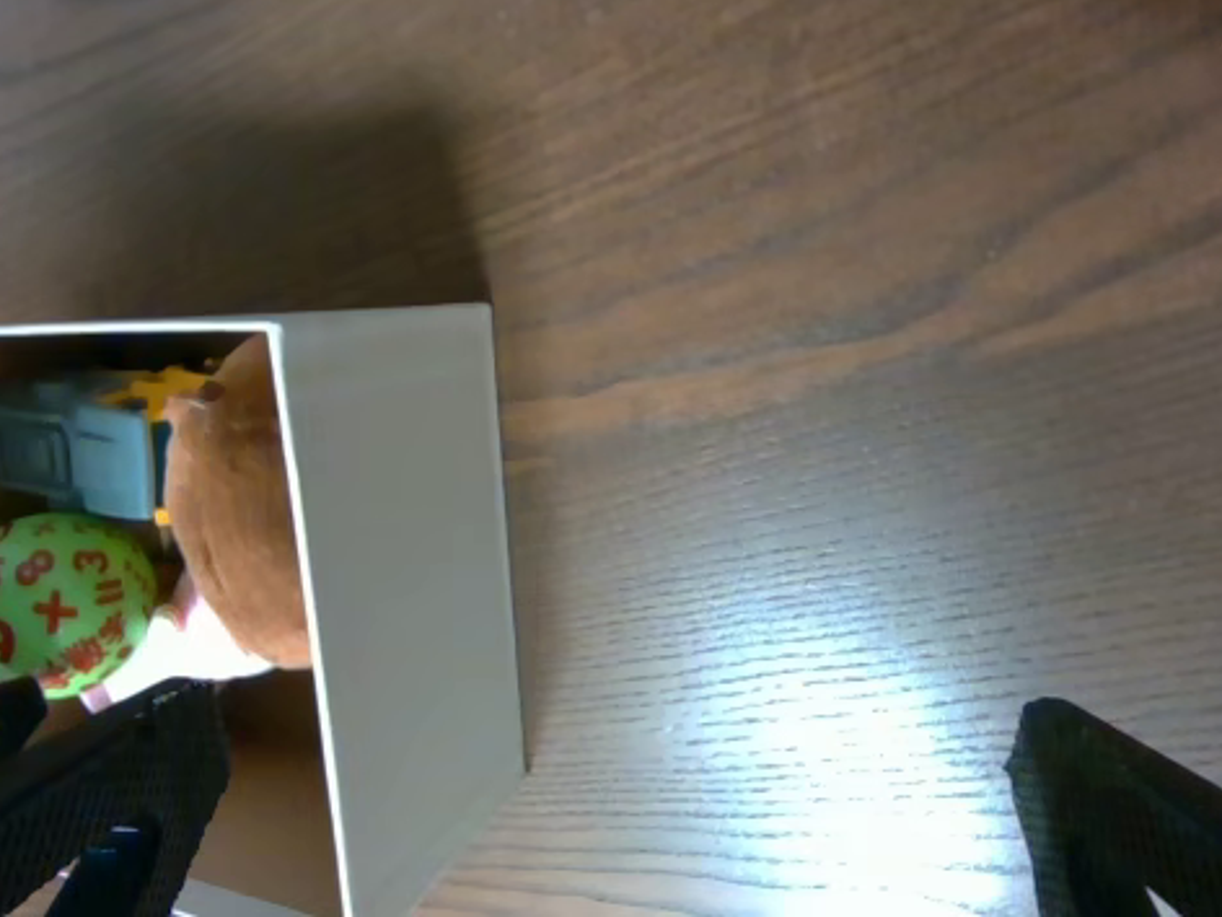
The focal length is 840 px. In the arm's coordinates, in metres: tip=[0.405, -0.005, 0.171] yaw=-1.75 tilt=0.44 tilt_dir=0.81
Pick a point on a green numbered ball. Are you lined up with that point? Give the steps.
Green numbered ball: pixel (53, 589)
Going straight down, the gripper lands at: (830, 457)
Offset right in the image: about -0.252 m
Offset up in the image: about -0.053 m
Image right, in the arm's axes = (cos(yaw), sin(yaw)) = (cos(-1.75), sin(-1.75)) = (-0.178, -0.984)
Image up, in the arm's axes = (-sin(yaw), cos(yaw)) = (0.984, -0.178)
Move = offset right * image right + offset up * image up = -0.252 * (-0.178, -0.984) + (-0.053) * (0.984, -0.178) = (-0.007, 0.257) m
New position = tip + move = (0.405, -0.005) + (-0.007, 0.257) = (0.398, 0.252) m
Distance to move = sqrt((-0.007)^2 + 0.257^2) = 0.257 m
Lined up (within 0.02 m)? 0.257 >= 0.02, so no
